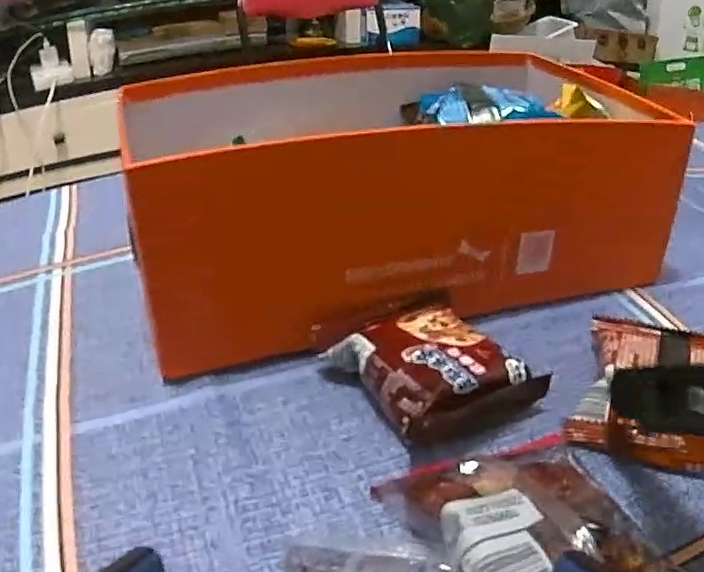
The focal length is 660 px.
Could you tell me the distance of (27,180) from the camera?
144.2 cm

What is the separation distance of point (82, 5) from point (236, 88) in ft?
4.469

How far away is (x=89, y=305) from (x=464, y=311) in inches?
8.14

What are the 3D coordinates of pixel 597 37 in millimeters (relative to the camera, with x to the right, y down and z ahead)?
(673, -721, 1682)

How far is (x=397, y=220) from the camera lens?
28.7 centimetres

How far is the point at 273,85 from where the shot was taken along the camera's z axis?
40.6 cm

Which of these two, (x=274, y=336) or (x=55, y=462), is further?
(x=274, y=336)

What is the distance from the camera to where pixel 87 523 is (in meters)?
0.221

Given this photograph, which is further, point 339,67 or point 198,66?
point 198,66

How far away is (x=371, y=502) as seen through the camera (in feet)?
0.757

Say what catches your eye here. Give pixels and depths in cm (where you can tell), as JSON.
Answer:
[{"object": "dark red cookie packet", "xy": [436, 374], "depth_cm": 25.0}, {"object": "clear red-edged packet", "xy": [513, 543]}, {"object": "orange box", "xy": [396, 223], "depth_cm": 28.7}, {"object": "orange-brown packet", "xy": [640, 346]}]

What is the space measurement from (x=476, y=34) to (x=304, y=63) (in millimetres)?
1317

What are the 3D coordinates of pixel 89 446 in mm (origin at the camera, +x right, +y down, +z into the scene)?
(-111, 64, 257)

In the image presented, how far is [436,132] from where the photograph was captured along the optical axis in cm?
27.1

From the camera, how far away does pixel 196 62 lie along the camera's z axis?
147.9 cm

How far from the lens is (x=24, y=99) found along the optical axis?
1.376 metres

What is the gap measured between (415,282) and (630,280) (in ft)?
0.462

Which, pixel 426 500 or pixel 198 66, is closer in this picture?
pixel 426 500
